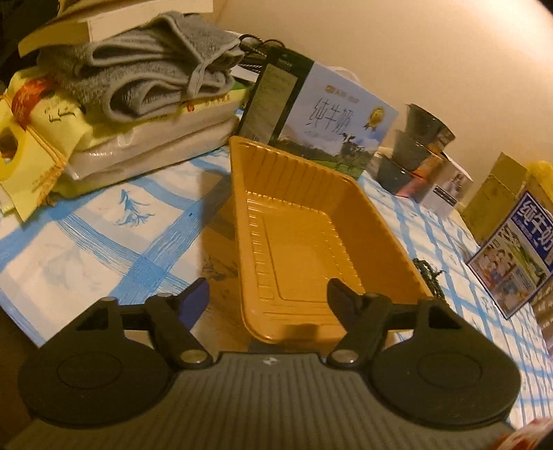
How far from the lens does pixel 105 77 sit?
16.9cm

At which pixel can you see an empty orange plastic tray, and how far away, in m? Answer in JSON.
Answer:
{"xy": [297, 239], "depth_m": 0.322}

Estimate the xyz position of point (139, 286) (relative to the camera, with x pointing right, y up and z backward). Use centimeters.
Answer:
(-10.1, -5.3, -17.8)

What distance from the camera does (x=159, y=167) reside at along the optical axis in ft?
1.014

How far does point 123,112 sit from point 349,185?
325 millimetres

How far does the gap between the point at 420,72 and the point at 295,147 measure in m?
1.097

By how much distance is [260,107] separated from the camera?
0.402 m

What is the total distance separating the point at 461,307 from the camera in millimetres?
370

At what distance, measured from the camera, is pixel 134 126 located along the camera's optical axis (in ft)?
0.706

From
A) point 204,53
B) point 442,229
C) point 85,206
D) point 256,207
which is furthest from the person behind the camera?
point 442,229

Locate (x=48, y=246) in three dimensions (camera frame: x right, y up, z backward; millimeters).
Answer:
(-187, -23, -159)

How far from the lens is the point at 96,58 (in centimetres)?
16.4

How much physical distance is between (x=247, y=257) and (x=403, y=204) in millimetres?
603

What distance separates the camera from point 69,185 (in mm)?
200

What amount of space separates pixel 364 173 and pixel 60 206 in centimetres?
69.0

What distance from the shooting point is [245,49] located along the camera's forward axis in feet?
2.539

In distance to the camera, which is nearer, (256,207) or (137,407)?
(137,407)

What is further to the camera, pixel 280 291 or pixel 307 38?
pixel 307 38
